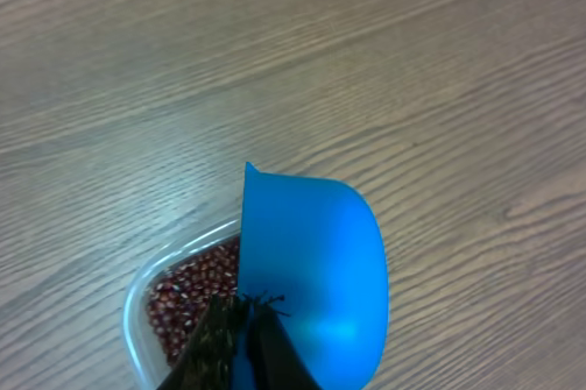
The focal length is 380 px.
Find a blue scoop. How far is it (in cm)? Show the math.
Location: (312, 243)
Edges: (239, 276), (387, 283)
Span in pixels = √((387 - 239)² + (283 - 276)²) = 148 px
Real span ≈ 4.0 cm
Distance from the camera = focal length × real span / span in pixels = 380 × 4.0 / 148 = 10.3 cm
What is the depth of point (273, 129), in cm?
32.5
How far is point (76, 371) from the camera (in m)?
0.273
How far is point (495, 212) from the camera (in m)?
0.338
